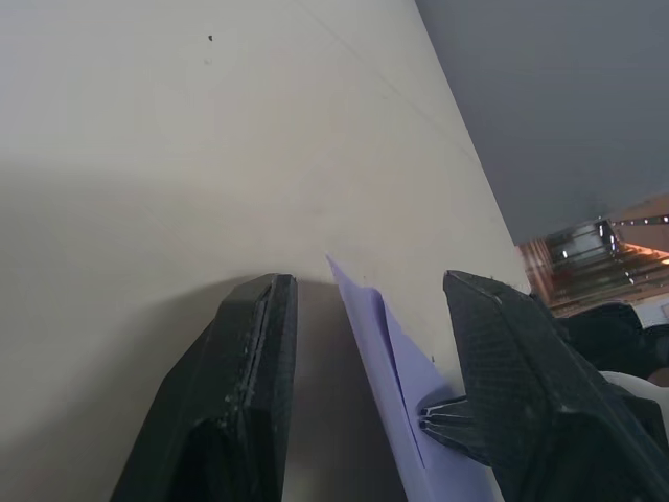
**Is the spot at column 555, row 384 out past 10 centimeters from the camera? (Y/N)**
N.

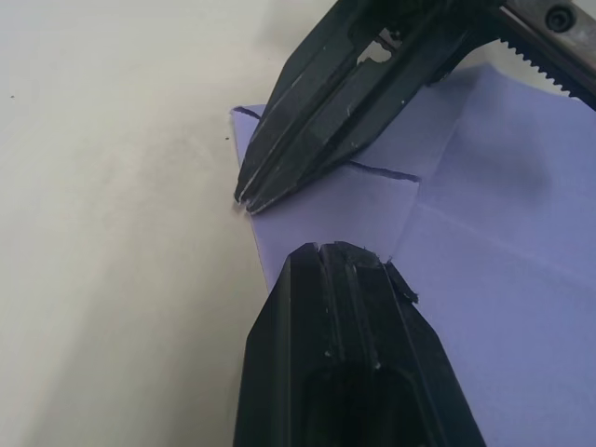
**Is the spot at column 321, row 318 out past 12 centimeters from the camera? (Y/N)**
N.

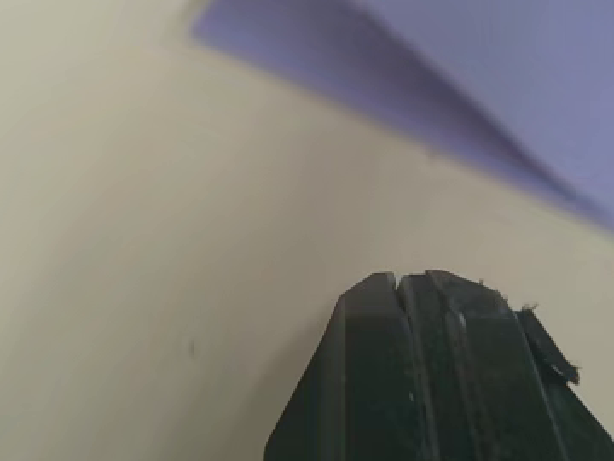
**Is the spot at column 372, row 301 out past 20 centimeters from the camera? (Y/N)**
N.

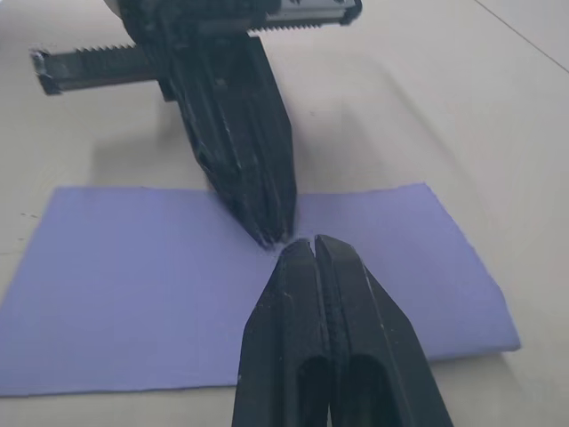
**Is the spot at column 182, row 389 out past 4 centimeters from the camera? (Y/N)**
Y.

